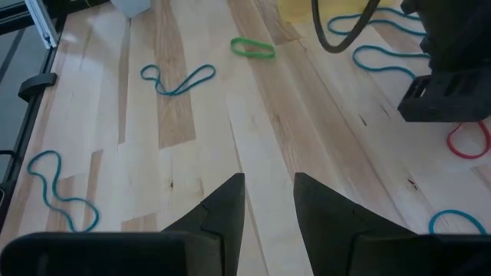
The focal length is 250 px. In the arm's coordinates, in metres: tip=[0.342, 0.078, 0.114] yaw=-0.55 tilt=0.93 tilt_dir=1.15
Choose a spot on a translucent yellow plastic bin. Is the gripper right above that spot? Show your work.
Translucent yellow plastic bin: at (297, 12)
Spot straight below the gripper: (283, 239)
Gap right in the picture: about 0.044 m
Gap up in the picture: about 0.311 m
Picture right, in the arm's axes = (cos(yaw), sin(yaw)) = (cos(-0.55), sin(-0.55)) = (0.853, -0.523)
Picture up, in the arm's axes = (-sin(yaw), cos(yaw)) = (0.523, 0.853)
Move = gap right * picture right + gap up * picture up = 0.044 * (0.853, -0.523) + 0.311 * (0.523, 0.853) = (0.200, 0.242) m
Goal = tip + move = (0.342, 0.078) + (0.200, 0.242) = (0.542, 0.320) m
Length of the move = sqrt(0.200^2 + 0.242^2) = 0.314 m
Lined up (within 0.02 m)? 0.314 >= 0.02, so no
